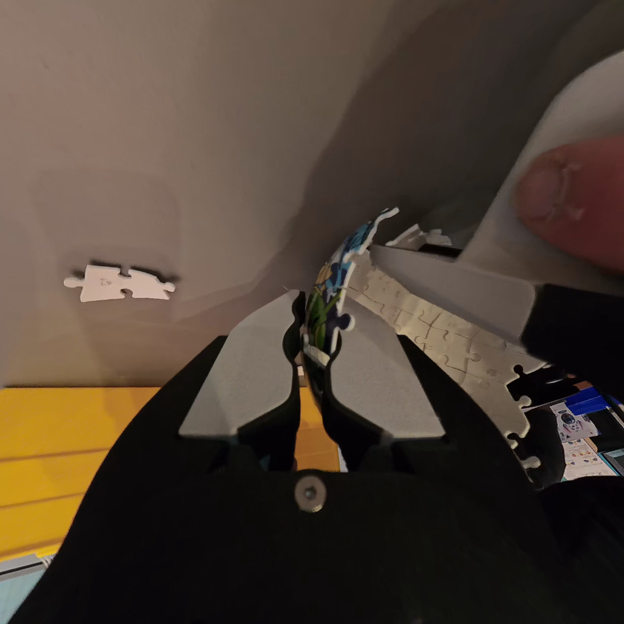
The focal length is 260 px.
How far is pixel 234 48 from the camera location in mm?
76

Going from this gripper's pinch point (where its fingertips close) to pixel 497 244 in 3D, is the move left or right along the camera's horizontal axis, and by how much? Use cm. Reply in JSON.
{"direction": "right", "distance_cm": 4.8}

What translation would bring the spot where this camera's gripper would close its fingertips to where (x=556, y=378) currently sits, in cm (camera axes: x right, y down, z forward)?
(37.6, 11.2, 26.0)

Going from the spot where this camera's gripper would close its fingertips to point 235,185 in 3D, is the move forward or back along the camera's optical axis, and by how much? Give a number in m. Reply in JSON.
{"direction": "back", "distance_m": 0.035}

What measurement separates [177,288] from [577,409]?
2.083 meters

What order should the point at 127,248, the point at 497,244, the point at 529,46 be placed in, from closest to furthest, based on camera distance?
the point at 497,244, the point at 529,46, the point at 127,248

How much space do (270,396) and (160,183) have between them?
3.61 inches

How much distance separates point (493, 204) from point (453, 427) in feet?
0.191

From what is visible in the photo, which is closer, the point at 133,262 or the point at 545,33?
the point at 545,33

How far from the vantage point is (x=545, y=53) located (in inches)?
3.65

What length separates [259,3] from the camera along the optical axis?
0.070 meters

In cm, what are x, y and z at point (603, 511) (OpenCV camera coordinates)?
(25.8, 17.7, 23.2)

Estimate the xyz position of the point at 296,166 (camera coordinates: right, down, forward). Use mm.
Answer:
(-6, -59, 107)

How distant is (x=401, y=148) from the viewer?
11.0 cm

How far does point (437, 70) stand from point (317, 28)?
0.044 meters

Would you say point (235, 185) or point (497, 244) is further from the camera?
point (235, 185)

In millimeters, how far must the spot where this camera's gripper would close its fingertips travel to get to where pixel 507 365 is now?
130

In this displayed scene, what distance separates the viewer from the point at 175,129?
0.089m

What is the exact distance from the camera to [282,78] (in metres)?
0.084

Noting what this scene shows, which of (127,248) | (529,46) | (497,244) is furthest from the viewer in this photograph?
(127,248)

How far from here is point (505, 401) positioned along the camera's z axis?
0.512 ft

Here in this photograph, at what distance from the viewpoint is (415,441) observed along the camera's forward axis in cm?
6.2

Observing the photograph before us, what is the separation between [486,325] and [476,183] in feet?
0.335

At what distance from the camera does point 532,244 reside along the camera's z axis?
63mm

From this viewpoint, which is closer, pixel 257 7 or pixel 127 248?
pixel 257 7

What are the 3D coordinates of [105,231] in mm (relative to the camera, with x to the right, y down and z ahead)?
(-88, -35, 112)

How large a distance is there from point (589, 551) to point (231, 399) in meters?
0.340
